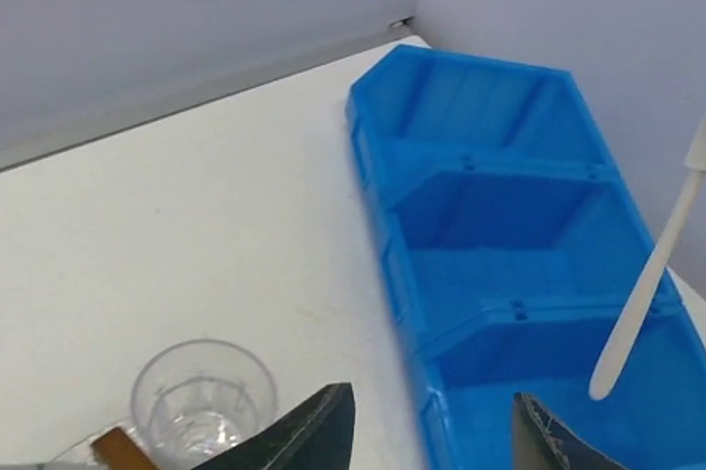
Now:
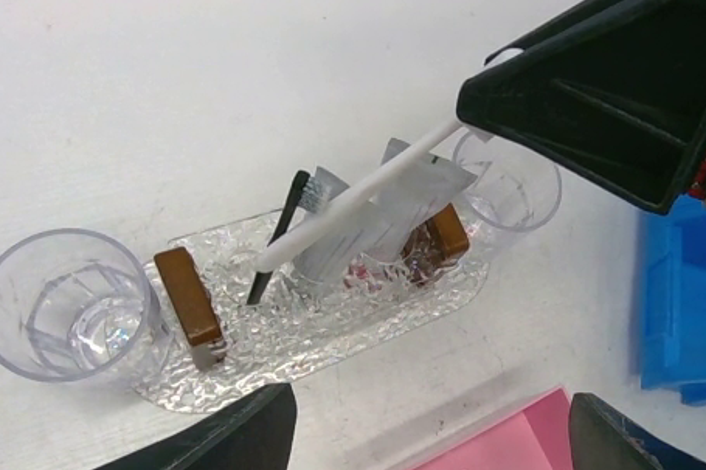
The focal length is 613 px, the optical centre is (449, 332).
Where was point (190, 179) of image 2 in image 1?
out of view
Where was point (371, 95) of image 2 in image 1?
[53, 337]
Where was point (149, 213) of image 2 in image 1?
out of view
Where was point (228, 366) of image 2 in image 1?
out of view
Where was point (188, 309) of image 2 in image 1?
out of view
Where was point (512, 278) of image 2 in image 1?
out of view
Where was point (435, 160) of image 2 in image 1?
[43, 465]
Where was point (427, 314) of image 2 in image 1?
out of view
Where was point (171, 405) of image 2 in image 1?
out of view
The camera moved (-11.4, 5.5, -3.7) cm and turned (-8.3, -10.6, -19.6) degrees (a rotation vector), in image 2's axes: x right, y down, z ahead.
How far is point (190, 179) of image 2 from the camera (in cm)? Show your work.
Same point in image 1: out of view, so can't triangulate
Estimated depth ≈ 44.8 cm
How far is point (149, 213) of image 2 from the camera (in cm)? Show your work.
Same point in image 1: out of view, so can't triangulate
Estimated depth ≈ 43.2 cm
